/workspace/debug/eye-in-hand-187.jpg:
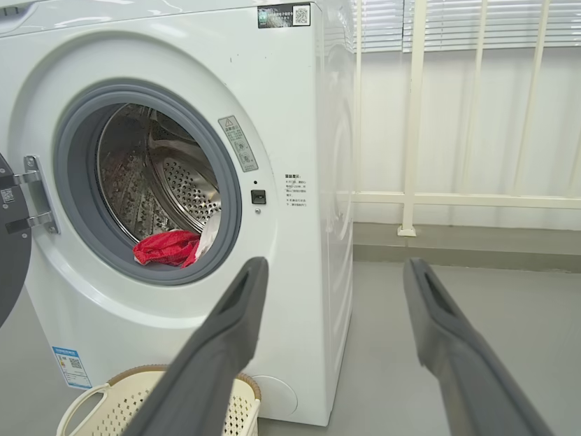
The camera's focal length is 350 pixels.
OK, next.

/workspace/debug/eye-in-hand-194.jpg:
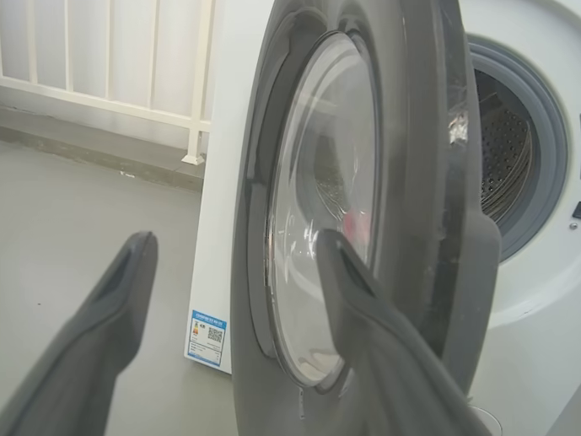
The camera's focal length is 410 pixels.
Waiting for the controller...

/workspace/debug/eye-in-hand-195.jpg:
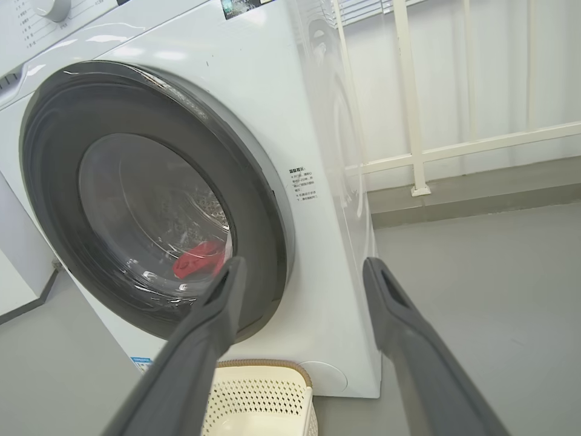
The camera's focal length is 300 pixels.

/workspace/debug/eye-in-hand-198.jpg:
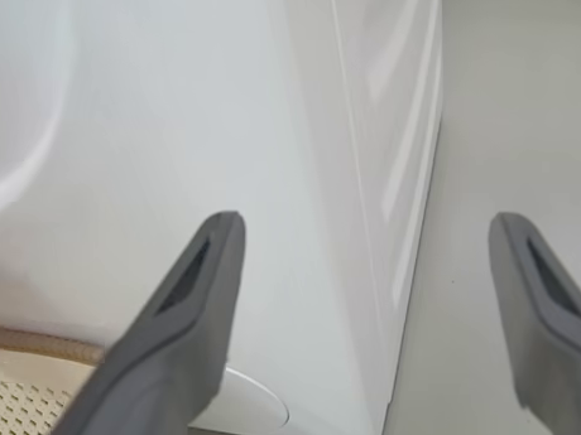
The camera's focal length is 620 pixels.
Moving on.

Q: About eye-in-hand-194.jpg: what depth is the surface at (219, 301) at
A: 0.696 m
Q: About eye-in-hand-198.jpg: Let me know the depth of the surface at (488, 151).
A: 0.677 m
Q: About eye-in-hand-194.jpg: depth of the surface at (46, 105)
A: 1.650 m
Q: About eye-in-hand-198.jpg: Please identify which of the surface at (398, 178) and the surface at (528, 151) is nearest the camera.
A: the surface at (398, 178)
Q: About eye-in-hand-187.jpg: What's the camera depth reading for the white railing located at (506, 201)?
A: 1.263 m
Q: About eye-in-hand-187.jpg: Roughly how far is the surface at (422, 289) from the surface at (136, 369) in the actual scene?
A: 0.697 m
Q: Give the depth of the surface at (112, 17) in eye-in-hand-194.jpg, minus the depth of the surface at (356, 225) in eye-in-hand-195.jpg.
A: 0.808 m
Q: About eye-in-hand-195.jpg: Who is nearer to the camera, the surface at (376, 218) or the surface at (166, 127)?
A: the surface at (166, 127)
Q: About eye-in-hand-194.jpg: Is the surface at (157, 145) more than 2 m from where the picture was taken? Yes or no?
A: no
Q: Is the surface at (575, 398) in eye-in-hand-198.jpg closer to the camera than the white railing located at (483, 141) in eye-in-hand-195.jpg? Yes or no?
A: yes
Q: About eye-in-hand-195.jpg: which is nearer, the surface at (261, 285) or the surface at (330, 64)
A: the surface at (261, 285)
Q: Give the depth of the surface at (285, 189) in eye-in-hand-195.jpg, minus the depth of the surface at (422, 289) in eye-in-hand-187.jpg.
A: 0.322 m
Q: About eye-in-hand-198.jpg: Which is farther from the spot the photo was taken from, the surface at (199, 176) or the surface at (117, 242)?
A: the surface at (117, 242)
